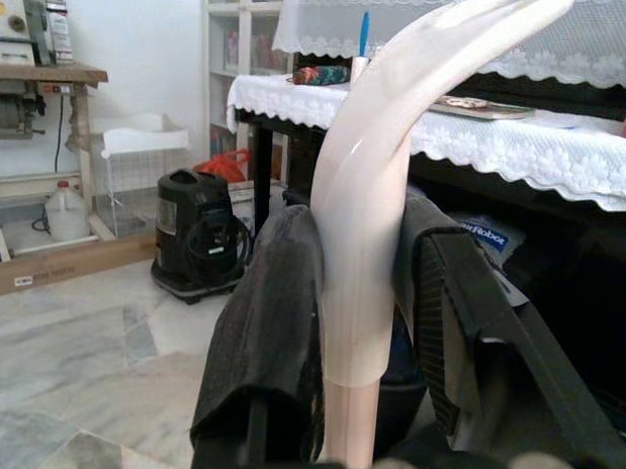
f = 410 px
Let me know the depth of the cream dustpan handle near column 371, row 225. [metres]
Approximately 0.083 m.
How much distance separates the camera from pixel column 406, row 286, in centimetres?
Approximately 8.7 cm.
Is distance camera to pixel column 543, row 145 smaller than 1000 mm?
Yes.
